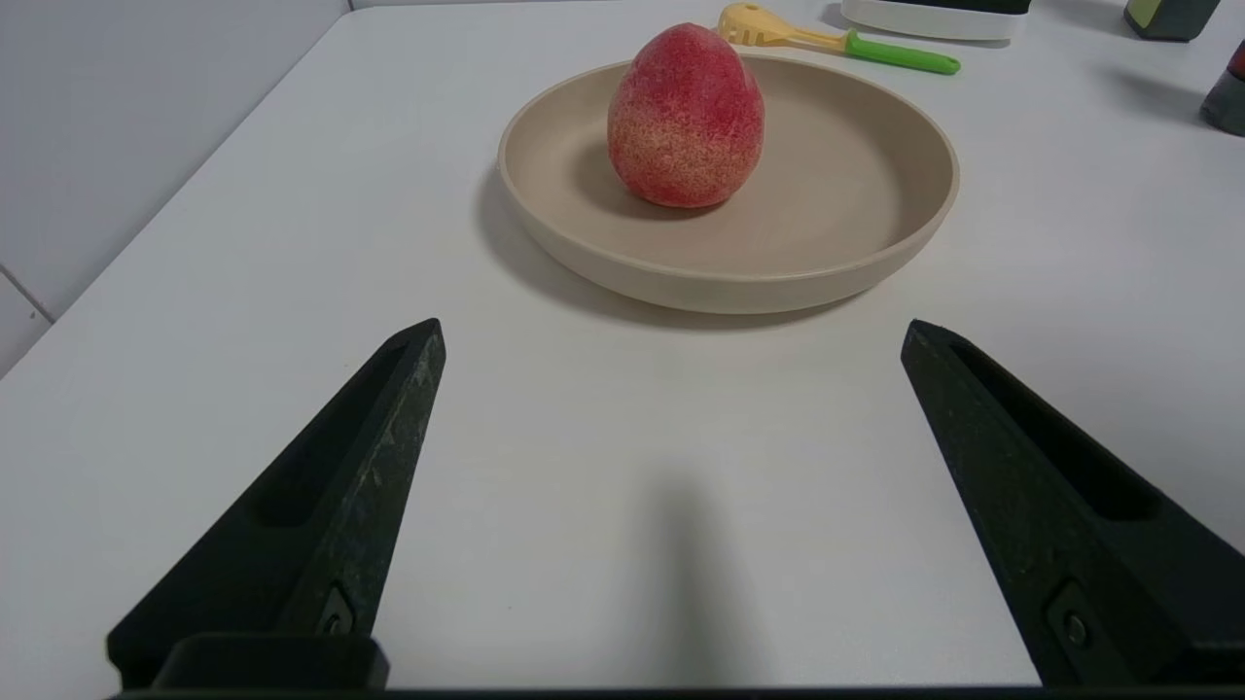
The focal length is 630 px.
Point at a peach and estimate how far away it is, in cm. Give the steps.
Location: (685, 127)
Edge pixels: (643, 198), (733, 48)
Size in pixels = sqrt((733 - 643)**2 + (198 - 48)**2) = 175 px
True size ~ 7.3 cm
Depth = focal length * true size / size in pixels = 630 * 7.3 / 175 = 26.3 cm
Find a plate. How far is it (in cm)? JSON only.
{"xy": [836, 210], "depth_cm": 30.0}
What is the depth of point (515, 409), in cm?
23.1
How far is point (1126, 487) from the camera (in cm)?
7.8
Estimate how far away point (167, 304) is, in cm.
27.6
